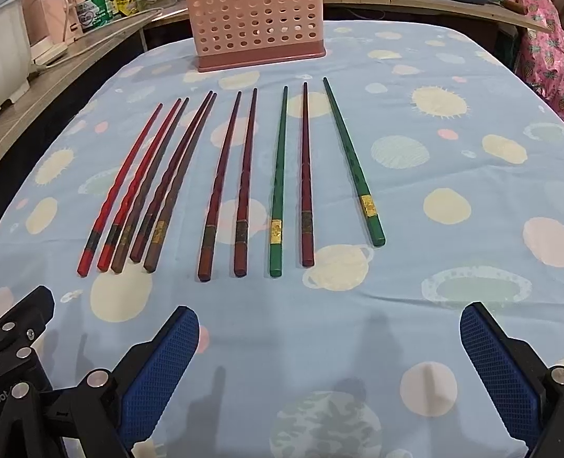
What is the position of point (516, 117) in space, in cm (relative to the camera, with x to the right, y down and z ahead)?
(25.4, -12.4, 27.2)

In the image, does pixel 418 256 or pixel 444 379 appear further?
pixel 418 256

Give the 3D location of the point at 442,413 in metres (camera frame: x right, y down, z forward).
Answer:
(0.074, 0.092, 0.125)

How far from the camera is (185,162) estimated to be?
0.907 feet

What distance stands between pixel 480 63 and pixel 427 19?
1.439 ft

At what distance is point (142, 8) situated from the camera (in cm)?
73.2

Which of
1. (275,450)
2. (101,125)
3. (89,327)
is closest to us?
(275,450)

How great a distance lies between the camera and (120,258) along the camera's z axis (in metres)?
0.214

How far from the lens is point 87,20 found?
678mm

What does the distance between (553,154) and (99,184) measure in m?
0.448

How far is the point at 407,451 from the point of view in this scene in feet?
0.384

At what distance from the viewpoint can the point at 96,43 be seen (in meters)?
0.465

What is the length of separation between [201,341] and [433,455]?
135 millimetres

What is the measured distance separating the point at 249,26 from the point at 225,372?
0.404 m

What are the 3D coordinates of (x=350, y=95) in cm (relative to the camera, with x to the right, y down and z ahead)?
(7.1, -14.3, 32.0)

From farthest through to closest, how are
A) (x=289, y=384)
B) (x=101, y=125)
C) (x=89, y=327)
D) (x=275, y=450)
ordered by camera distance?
(x=101, y=125)
(x=89, y=327)
(x=289, y=384)
(x=275, y=450)

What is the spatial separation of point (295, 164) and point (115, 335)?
0.185 m

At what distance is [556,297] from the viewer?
0.146m

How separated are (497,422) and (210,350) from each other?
0.514 feet

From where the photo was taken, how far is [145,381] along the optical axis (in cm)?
7.7

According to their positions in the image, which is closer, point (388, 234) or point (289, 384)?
point (289, 384)

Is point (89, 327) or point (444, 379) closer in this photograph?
point (444, 379)

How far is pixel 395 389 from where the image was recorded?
5.46 inches
